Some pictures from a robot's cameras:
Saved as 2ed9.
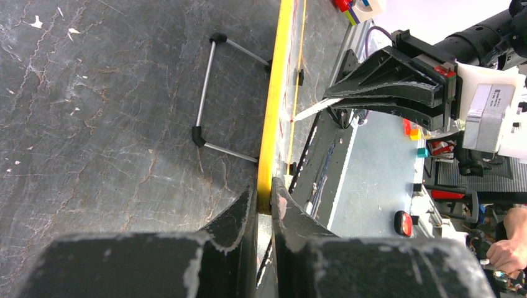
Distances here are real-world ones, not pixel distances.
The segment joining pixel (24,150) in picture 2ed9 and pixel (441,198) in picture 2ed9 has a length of 4.80 metres.
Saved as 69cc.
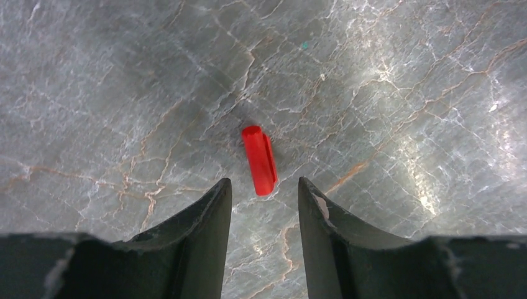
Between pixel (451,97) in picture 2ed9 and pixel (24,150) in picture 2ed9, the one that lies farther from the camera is pixel (451,97) in picture 2ed9.
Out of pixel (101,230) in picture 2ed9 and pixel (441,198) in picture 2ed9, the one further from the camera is pixel (441,198) in picture 2ed9.
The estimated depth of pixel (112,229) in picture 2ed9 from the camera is 0.25 metres.
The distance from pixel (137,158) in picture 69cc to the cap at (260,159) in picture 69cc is 0.07 metres.
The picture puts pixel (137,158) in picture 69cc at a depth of 0.15 metres.
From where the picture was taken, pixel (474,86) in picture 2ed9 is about 0.23 metres away.
